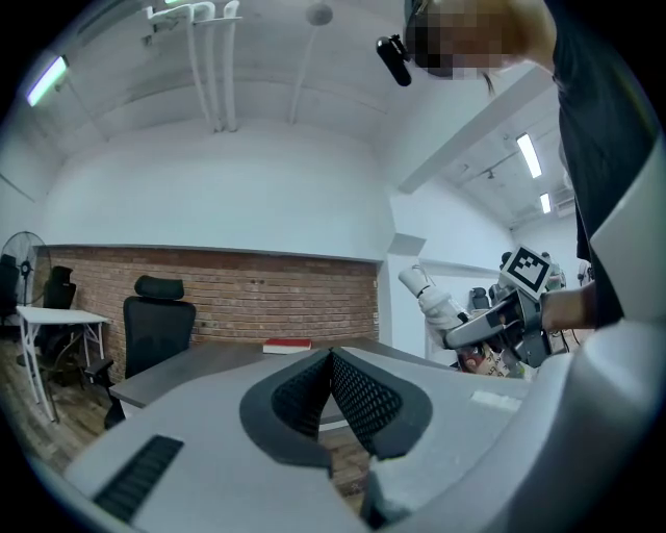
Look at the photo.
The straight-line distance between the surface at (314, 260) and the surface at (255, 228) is 0.6 m.
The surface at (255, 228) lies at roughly 1.2 m from the camera.
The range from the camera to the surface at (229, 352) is 0.7 m.
